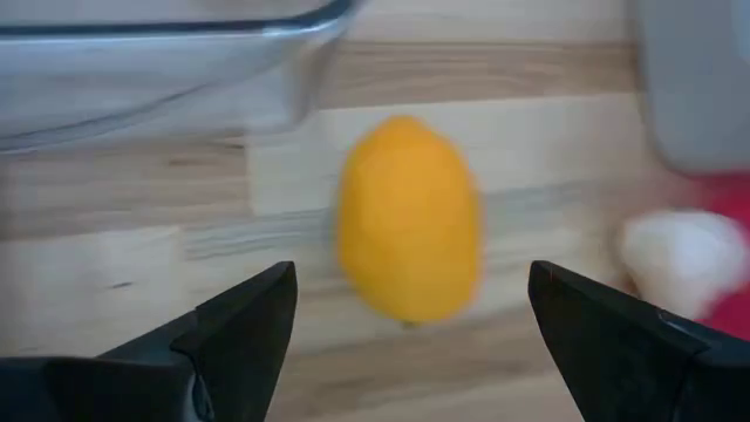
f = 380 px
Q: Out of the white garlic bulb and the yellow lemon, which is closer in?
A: The yellow lemon.
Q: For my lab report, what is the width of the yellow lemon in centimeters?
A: 5.2 cm.
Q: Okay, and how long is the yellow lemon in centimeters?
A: 7.3 cm.
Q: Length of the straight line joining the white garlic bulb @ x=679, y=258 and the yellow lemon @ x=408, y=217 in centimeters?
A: 12.0 cm.
